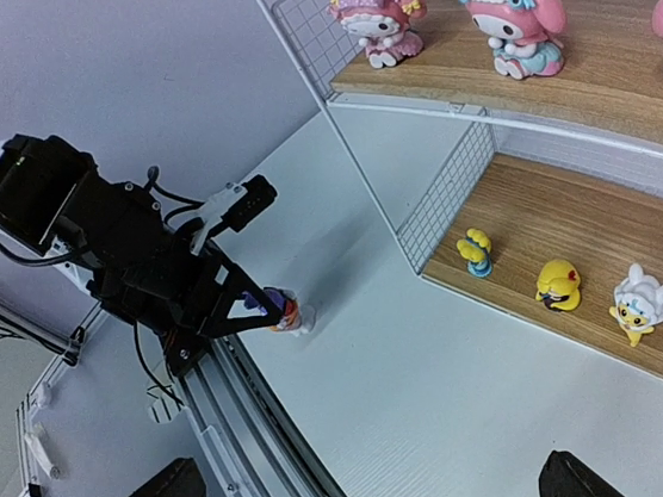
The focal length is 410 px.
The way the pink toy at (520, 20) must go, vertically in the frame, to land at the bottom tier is down.
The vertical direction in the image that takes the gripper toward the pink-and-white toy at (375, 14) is up.
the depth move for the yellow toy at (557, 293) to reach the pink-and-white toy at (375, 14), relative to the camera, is closer
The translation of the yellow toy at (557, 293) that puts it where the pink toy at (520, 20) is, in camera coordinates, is 9 centimetres left, 13 centimetres up and 18 centimetres back.
